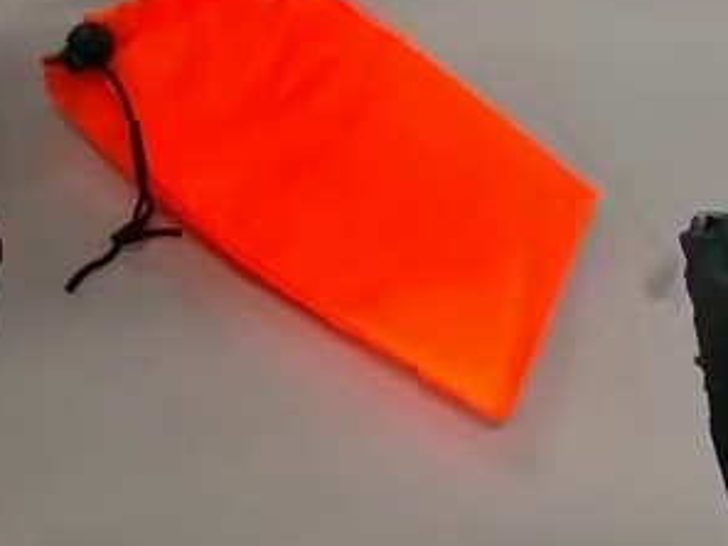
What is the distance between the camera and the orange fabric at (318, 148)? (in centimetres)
Its depth is about 35.0 cm.
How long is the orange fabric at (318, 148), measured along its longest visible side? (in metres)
Around 0.187 m, longest side.
